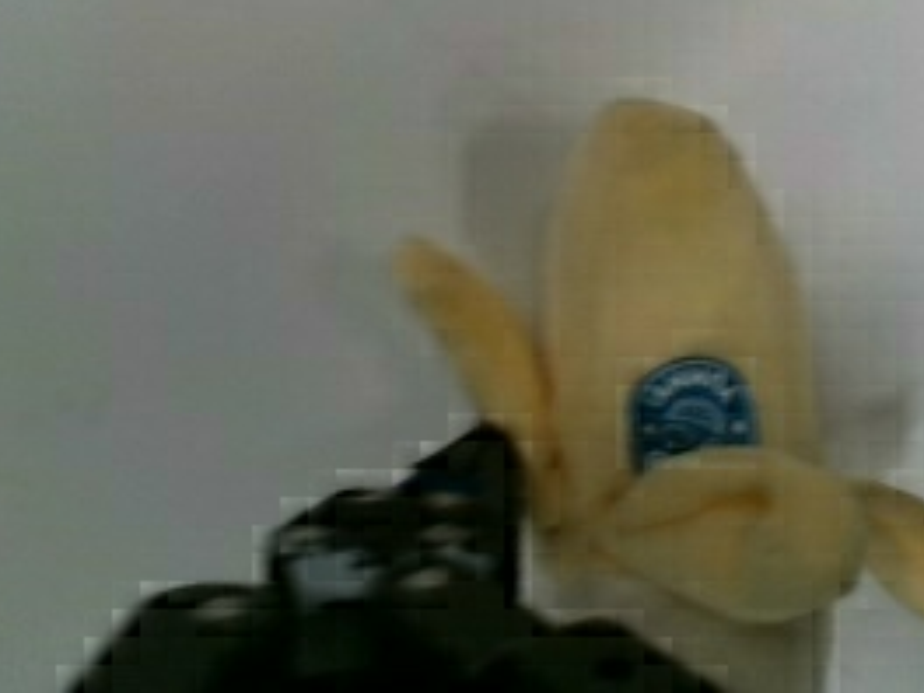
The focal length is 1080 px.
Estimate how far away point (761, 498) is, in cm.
14.2
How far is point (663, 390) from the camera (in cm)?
15.6
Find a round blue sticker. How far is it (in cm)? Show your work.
Position in the image: (691, 407)
Opposite edges: (630, 422), (746, 394)
Apparent span = √((746 - 630)² + (422 - 394)²) = 119 px
True span ≈ 1.7 cm
Depth = focal length · true span / apparent span = 1080 · 1.7 / 119 = 15.4 cm
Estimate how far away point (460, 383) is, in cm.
16.6
